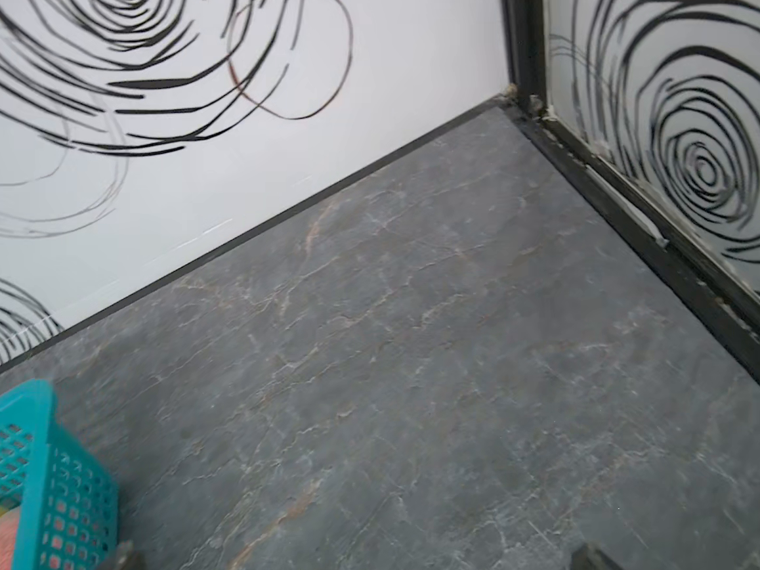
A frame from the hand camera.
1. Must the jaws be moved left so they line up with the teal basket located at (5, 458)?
Yes.
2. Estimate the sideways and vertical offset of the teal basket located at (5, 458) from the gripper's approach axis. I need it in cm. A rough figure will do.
28cm to the left / 19cm down.
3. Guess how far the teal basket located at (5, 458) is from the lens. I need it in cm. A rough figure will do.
Approximately 34cm.
